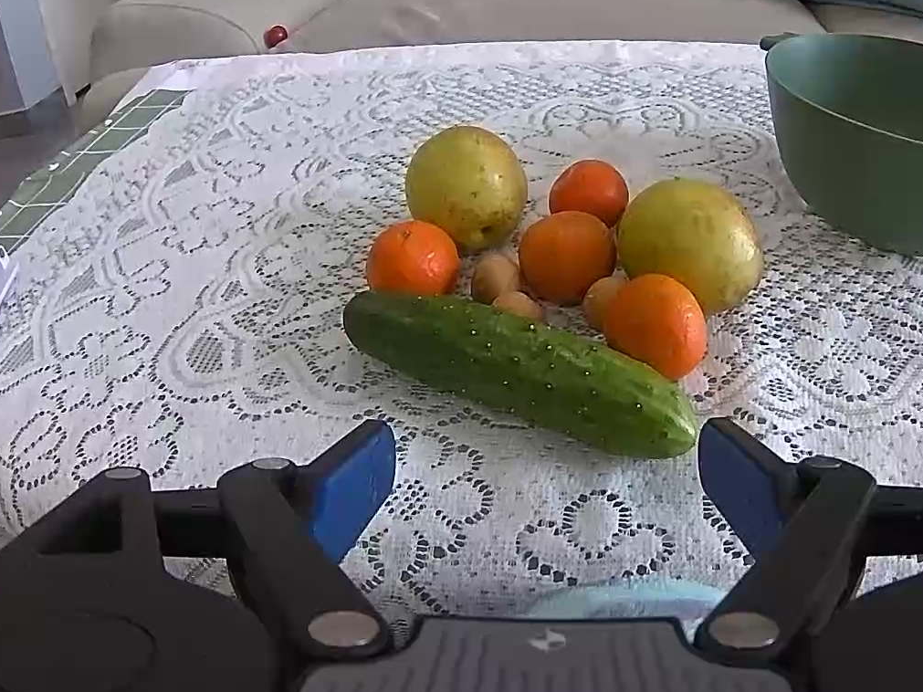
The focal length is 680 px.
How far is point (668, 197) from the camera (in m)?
0.30
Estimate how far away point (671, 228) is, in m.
0.29
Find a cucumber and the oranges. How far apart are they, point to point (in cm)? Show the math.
Cucumber: pixel (520, 372), depth ~ 25.4 cm
Oranges: pixel (568, 258), depth ~ 31.5 cm
Offset across the image ~ 4.8 cm
Depth offset = 31.5 - 25.4 = 6.1 cm
Straight-line distance = sqrt(offset across the image**2 + depth offset**2) = sqrt(4.8**2 + 6.1**2) = 7.8 cm
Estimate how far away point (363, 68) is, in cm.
65.9
